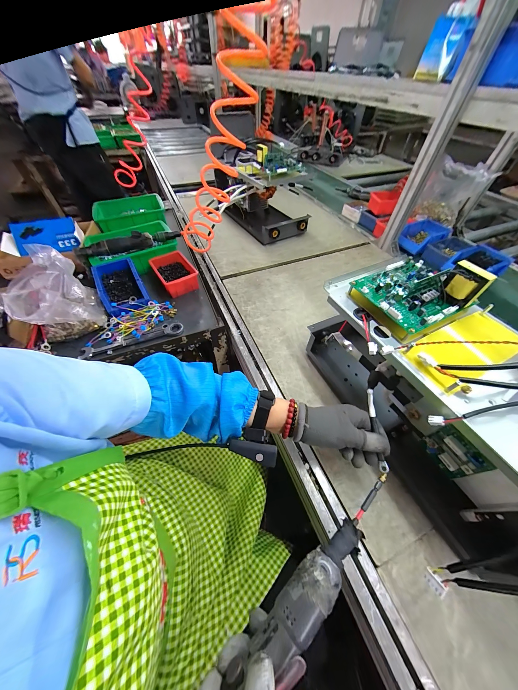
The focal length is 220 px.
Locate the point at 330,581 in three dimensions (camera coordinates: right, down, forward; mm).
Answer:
(74, 246, 235)

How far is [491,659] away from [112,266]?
3.160 feet

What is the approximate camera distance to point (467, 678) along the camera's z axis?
0.258m

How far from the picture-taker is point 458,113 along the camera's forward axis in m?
0.539

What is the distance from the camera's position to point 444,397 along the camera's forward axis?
0.274 meters

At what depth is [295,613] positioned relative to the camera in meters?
0.222

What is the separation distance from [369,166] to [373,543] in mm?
2154

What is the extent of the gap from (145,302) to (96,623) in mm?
533

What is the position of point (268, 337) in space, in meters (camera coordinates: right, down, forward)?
(0.023, -0.021, 0.561)

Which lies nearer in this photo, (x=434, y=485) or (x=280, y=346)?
(x=434, y=485)

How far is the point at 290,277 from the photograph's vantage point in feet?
2.352

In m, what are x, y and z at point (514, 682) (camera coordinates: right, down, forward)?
(0.289, 0.381, 0.258)

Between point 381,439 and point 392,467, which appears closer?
point 381,439

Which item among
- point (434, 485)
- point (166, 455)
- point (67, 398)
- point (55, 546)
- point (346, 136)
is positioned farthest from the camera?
point (346, 136)

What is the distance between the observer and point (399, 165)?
1.675m

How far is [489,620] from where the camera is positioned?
286mm

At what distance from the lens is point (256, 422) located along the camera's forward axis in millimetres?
333

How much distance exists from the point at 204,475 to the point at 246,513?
0.369 feet

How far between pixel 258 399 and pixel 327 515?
20.8 cm

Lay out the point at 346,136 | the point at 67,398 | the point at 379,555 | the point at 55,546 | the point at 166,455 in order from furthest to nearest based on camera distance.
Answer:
the point at 346,136 → the point at 166,455 → the point at 379,555 → the point at 67,398 → the point at 55,546

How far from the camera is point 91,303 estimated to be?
52.5 centimetres

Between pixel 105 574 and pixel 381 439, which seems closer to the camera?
pixel 105 574

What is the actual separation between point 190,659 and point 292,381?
418mm
